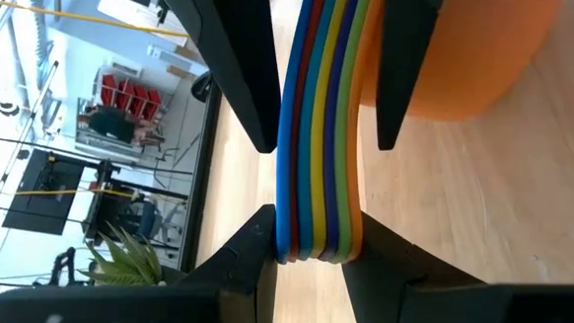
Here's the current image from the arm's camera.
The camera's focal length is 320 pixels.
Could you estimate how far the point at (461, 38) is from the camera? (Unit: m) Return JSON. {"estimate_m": 0.106}
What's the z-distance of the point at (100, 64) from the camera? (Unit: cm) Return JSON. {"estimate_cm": 396.5}
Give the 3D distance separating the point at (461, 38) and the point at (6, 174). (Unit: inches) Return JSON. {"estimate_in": 169.5}
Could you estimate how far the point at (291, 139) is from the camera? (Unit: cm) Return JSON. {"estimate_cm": 8.6}
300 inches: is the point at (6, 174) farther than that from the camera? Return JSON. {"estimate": false}
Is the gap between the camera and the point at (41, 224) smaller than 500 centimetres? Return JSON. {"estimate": true}
